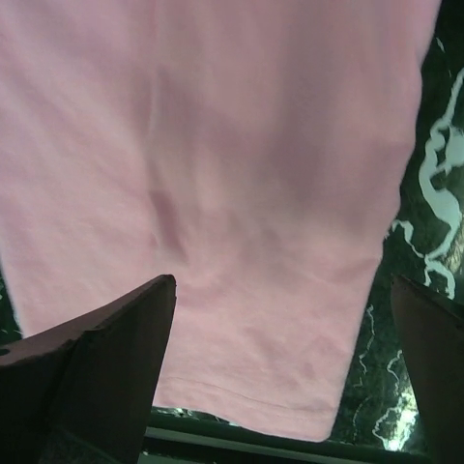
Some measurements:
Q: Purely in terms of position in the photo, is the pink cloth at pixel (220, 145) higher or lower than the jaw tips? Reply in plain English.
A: The pink cloth at pixel (220, 145) is higher in the photo.
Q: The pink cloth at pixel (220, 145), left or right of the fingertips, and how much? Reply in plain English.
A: Around 2.8 centimetres left.
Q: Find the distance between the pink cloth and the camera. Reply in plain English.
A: Somewhere near 17.1 centimetres.
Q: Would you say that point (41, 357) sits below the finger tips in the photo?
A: Yes.
